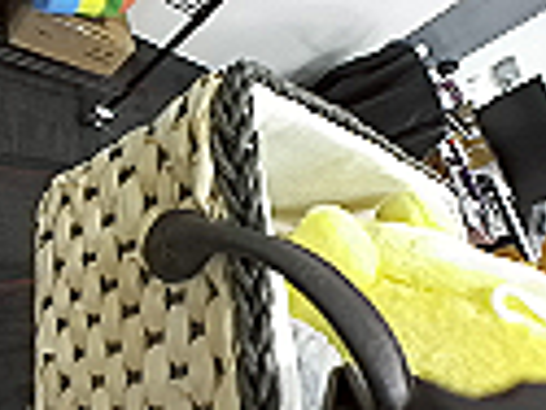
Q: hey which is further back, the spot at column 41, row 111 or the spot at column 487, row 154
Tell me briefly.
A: The spot at column 487, row 154 is further away.
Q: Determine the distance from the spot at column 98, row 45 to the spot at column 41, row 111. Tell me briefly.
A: Around 0.33 meters.
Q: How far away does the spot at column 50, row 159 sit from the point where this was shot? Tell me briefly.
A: Somewhere near 1.23 meters.
